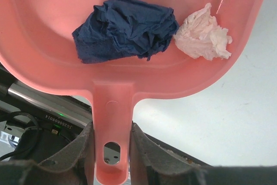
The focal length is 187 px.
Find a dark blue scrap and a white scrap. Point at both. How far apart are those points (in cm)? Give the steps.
Dark blue scrap: pixel (125, 28), depth ≈ 10.5 cm
White scrap: pixel (203, 36), depth ≈ 11.0 cm
Gap across the image ≈ 4.7 cm
Depth gap = 11.0 - 10.5 = 0.5 cm
Distance = √(gap across the image² + depth gap²) = √(4.7² + 0.5²) = 4.7 cm
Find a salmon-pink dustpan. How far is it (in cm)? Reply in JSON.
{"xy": [38, 48], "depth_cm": 12.5}
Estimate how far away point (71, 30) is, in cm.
12.7
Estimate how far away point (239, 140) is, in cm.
21.5
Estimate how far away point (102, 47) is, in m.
0.12
